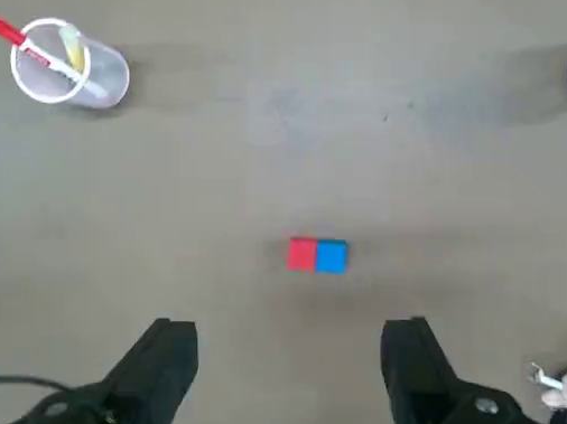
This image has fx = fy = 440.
I'm curious how wide the blue magnetic block near (x=331, y=261) is. Roughly is fine. Say it as you would aloud. Answer: Thirty-eight millimetres.
What's the length of the vector from the blue magnetic block near (x=331, y=261) to the red magnetic block near (x=303, y=247)? Roughly is fine. Say it as you would aloud. Answer: Thirty-eight millimetres.
